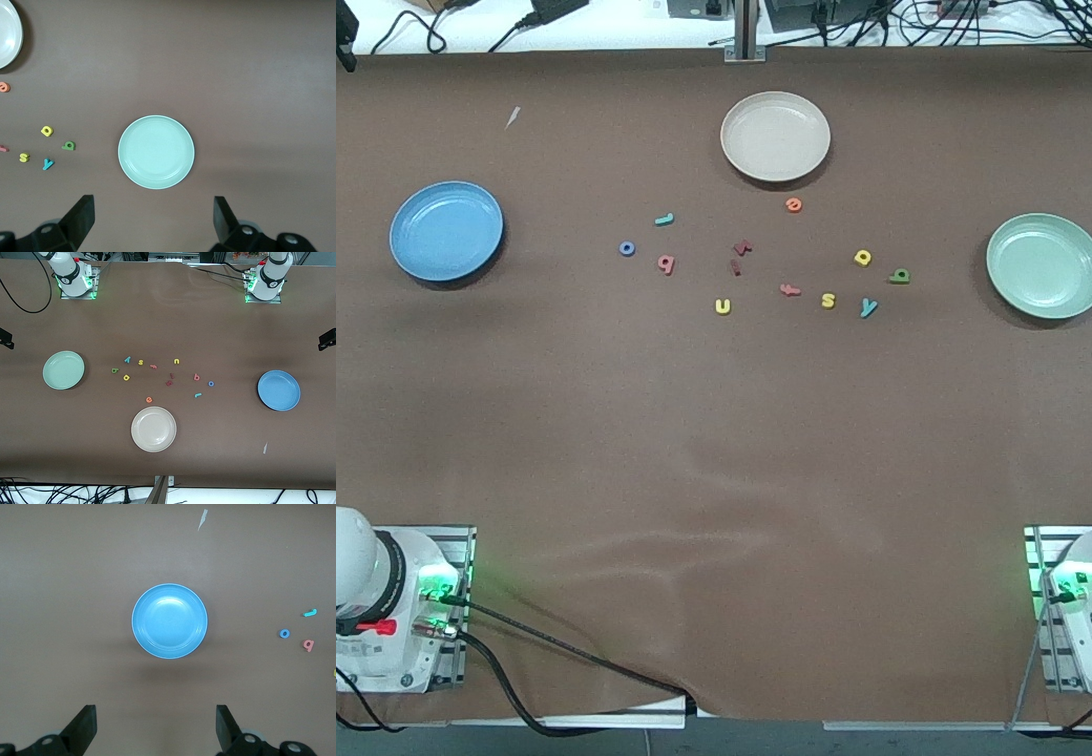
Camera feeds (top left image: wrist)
> 88 millimeters wide hole, the green plate at column 156, row 152 pass or not
Reply YES or NO.
NO
